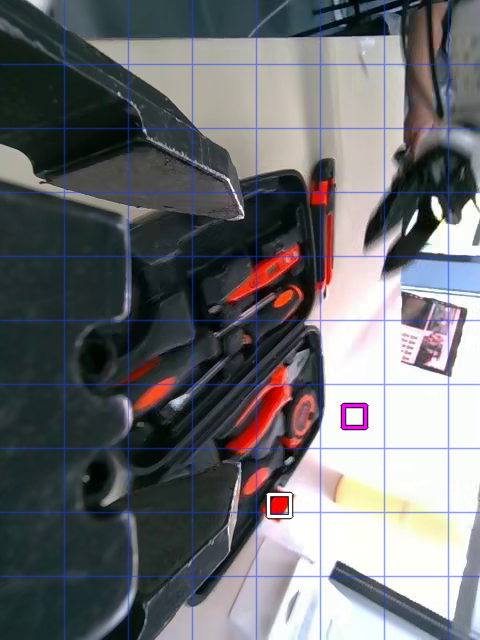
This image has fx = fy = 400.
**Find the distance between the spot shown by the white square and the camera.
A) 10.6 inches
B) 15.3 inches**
B

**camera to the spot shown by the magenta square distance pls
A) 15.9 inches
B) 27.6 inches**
B

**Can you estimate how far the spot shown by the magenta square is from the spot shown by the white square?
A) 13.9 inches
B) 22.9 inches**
A

